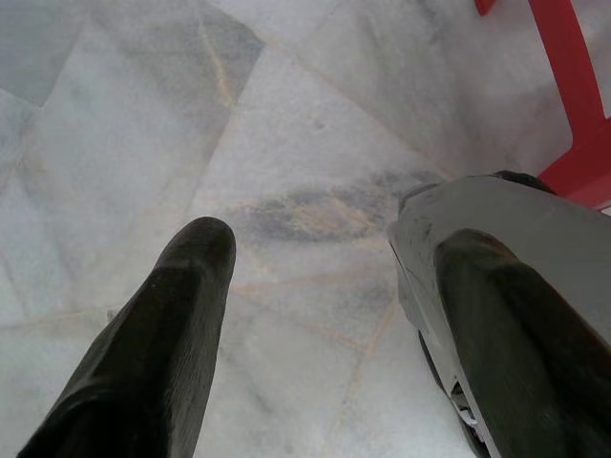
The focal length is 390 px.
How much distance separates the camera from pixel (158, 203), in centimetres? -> about 57.0 centimetres
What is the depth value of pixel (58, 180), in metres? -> about 0.608 metres
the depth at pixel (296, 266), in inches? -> about 20.6 inches
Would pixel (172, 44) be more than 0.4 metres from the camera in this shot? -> yes
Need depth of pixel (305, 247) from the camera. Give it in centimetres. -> about 52.2 centimetres
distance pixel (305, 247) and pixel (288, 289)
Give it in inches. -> about 2.4 inches
